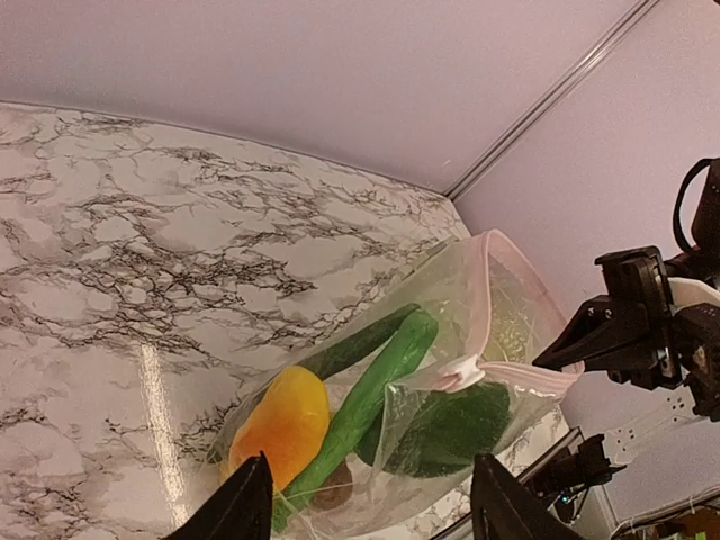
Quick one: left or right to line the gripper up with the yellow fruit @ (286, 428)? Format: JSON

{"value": "left"}

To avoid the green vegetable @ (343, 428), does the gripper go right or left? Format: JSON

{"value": "right"}

